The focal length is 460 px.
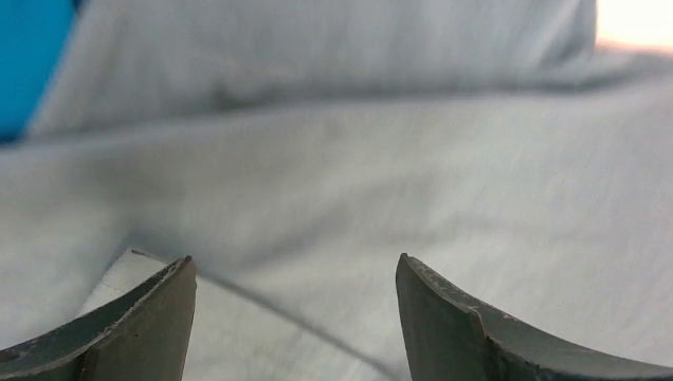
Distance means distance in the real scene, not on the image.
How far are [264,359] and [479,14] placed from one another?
0.589ft

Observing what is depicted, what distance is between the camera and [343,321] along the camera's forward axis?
0.209 meters

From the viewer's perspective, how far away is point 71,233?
6.25 inches

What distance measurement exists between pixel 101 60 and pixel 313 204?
96 millimetres

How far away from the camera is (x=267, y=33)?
0.574 ft

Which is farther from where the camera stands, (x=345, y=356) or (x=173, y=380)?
(x=345, y=356)

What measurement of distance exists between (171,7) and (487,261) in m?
0.184

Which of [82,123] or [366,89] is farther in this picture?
[366,89]

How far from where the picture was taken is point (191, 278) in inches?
5.36

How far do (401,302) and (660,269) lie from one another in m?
0.230

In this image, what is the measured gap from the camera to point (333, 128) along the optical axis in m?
0.192

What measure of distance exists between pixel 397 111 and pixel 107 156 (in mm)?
118

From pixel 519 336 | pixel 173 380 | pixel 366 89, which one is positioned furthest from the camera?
pixel 366 89

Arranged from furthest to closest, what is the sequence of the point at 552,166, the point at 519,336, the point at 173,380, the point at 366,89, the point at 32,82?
the point at 552,166
the point at 366,89
the point at 32,82
the point at 173,380
the point at 519,336

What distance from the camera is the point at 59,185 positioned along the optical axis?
15.5 cm

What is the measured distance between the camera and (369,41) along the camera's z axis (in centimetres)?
19.2

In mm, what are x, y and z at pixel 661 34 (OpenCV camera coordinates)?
(171, -82, 257)

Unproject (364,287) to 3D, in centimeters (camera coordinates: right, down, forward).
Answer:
(1.3, 4.5, 21.0)

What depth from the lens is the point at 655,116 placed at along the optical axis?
0.871 feet

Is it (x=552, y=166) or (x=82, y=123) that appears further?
(x=552, y=166)

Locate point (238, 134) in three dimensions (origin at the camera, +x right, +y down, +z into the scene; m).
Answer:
(-0.038, -0.021, 0.177)

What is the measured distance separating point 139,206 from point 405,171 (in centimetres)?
11.4

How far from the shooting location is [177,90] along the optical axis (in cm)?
16.6
